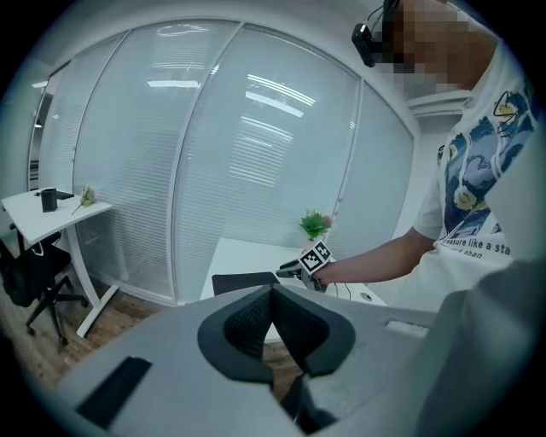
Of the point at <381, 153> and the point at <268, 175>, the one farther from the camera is the point at <381, 153>.
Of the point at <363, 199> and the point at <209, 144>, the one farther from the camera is the point at <363, 199>.
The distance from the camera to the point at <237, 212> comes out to 31.9 in.
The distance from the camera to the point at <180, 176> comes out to 26.0 in.
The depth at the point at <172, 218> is 27.7 in.
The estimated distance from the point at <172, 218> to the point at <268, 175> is 26.7 in.
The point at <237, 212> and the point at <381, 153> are 58.5 in apart.
